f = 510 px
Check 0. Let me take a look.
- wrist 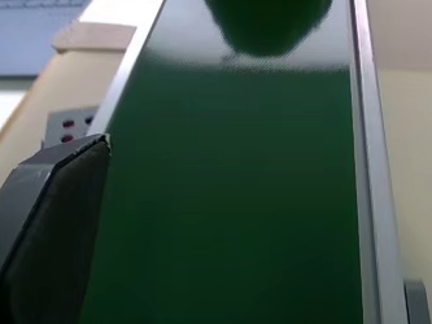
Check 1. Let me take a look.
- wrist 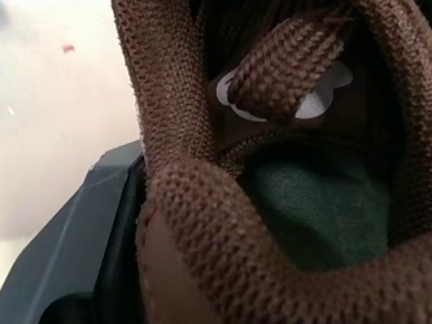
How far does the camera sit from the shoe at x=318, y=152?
8.1 centimetres

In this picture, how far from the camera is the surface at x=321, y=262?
8.1 centimetres

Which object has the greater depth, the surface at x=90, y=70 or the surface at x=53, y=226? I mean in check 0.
the surface at x=90, y=70

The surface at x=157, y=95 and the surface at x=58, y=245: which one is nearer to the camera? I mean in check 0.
the surface at x=58, y=245

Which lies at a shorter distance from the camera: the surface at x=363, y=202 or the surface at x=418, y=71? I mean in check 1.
the surface at x=418, y=71

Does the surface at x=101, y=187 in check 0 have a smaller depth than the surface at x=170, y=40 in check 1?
nope

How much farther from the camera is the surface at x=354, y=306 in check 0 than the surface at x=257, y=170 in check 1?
4.0 centimetres

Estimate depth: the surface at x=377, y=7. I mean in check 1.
6.2 centimetres

